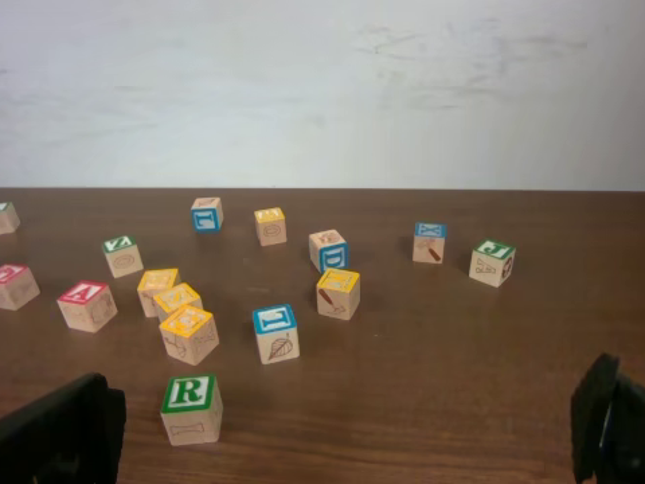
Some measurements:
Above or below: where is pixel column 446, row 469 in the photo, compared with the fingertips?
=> below
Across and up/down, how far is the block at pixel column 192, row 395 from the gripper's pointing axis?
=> 8.5 cm left and 13.3 cm down
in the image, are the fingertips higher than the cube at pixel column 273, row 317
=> no
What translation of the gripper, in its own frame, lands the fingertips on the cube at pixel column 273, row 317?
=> 4.2 cm left, 12.4 cm down and 21.1 cm forward
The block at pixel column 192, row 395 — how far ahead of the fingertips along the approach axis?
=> 13.8 cm
